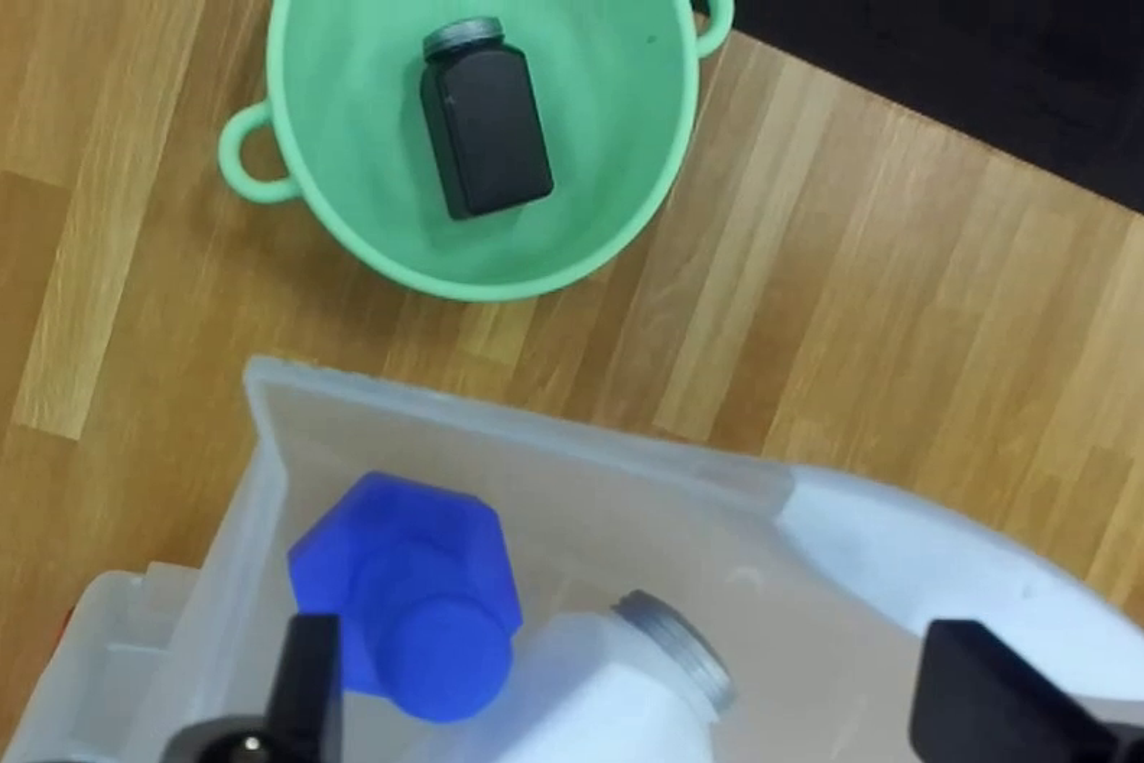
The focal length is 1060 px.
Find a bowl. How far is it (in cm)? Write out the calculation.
Pixel: (616, 145)
Endpoints: (217, 151), (686, 151)
Span in pixels = 686 − 217 = 469 px
Real span ≈ 17.2 cm
Depth = focal length × real span / span in pixels = 1060 × 17.2 / 469 = 38.9 cm
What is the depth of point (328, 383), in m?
0.151
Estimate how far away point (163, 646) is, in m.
0.300
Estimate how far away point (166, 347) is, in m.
0.428
